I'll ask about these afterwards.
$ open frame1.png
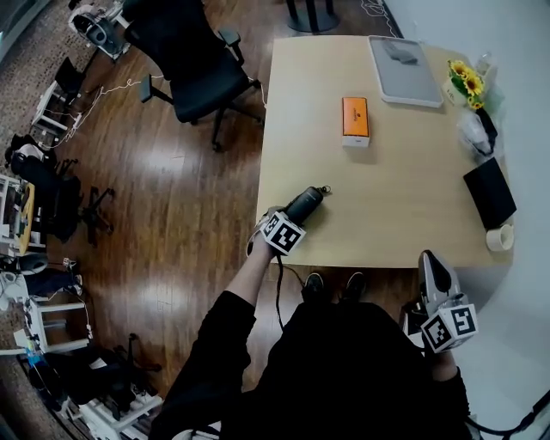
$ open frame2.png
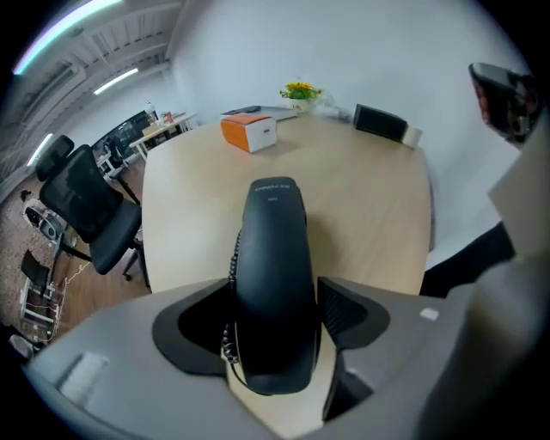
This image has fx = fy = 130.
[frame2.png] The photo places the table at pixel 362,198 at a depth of 170 millimetres.
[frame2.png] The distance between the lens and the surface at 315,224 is 149 millimetres.
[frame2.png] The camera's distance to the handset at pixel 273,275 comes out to 94 millimetres.
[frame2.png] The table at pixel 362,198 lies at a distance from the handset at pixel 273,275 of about 167 millimetres.
